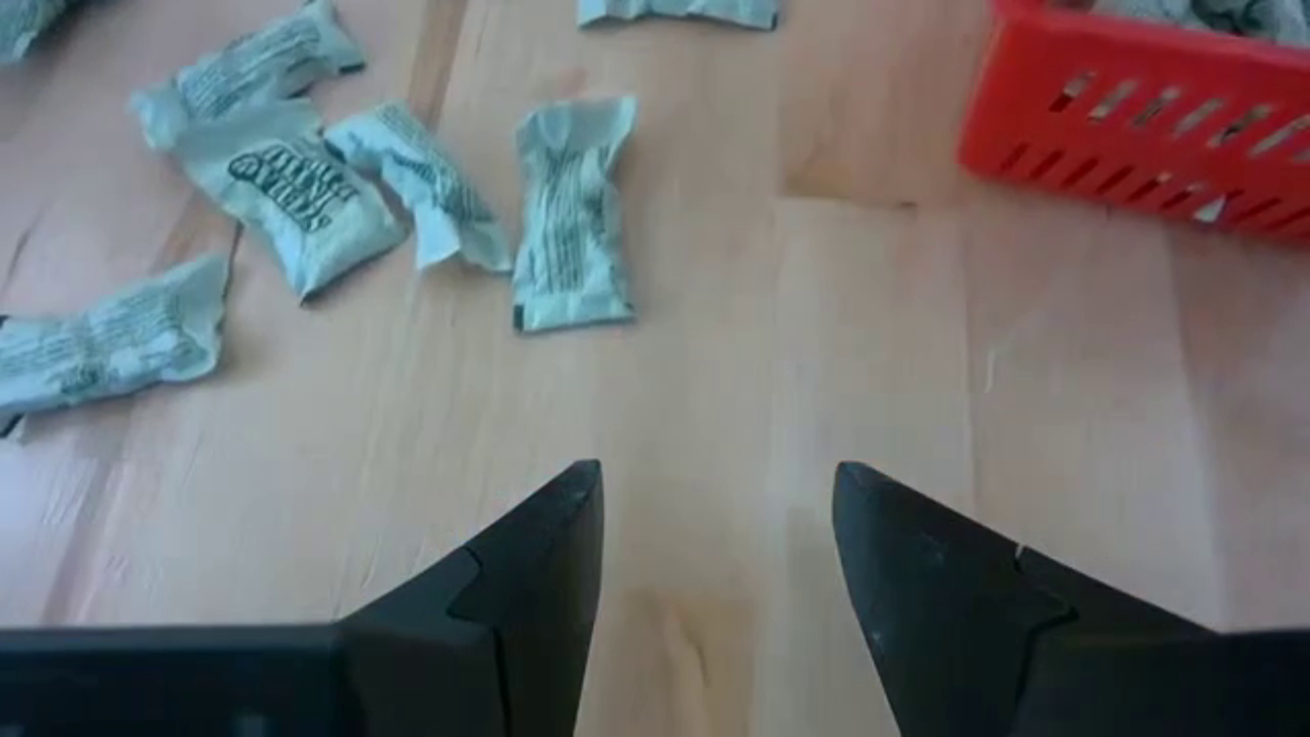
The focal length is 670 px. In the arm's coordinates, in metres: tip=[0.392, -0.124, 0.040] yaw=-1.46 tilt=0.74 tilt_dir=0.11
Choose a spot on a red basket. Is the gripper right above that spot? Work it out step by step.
Red basket: pixel (1143, 115)
Where the gripper would land: (709, 521)
Error right in the picture ≈ 0.077 m
Error up in the picture ≈ 0.064 m
Picture right, in the arm's axes = (cos(yaw), sin(yaw)) = (cos(-1.46), sin(-1.46)) = (0.111, -0.994)
Picture up, in the arm's axes = (-sin(yaw), cos(yaw)) = (0.994, 0.111)
Move = error right · picture right + error up · picture up = 0.077 · (0.111, -0.994) + 0.064 · (0.994, 0.111) = (0.072, -0.069) m
Goal = tip + move = (0.392, -0.124) + (0.072, -0.069) = (0.464, -0.193) m
Length of the move = √(0.072² + (-0.069)²) = 0.100 m
Lined up (within 0.02 m)? 0.100 ≥ 0.02, so no
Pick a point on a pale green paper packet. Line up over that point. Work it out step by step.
Pale green paper packet: pixel (383, 142)
Where the gripper would land: (709, 521)
Error right in the picture ≈ -0.075 m
Error up in the picture ≈ 0.086 m
Picture right, in the arm's axes = (cos(yaw), sin(yaw)) = (cos(-1.46), sin(-1.46)) = (0.111, -0.994)
Picture up, in the arm's axes = (-sin(yaw), cos(yaw)) = (0.994, 0.111)
Move = error right · picture right + error up · picture up = -0.075 · (0.111, -0.994) + 0.086 · (0.994, 0.111) = (0.077, 0.084) m
Goal = tip + move = (0.392, -0.124) + (0.077, 0.084) = (0.469, -0.040) m
Length of the move = √(0.077² + 0.084²) = 0.114 m
Lined up to begin with (within 0.02 m)? 0.114 ≥ 0.02, so no
